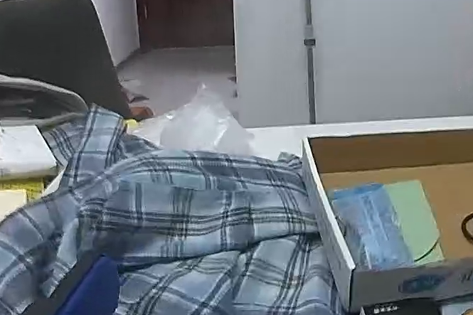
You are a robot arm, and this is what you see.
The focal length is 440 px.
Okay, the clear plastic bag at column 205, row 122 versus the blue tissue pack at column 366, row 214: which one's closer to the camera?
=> The blue tissue pack
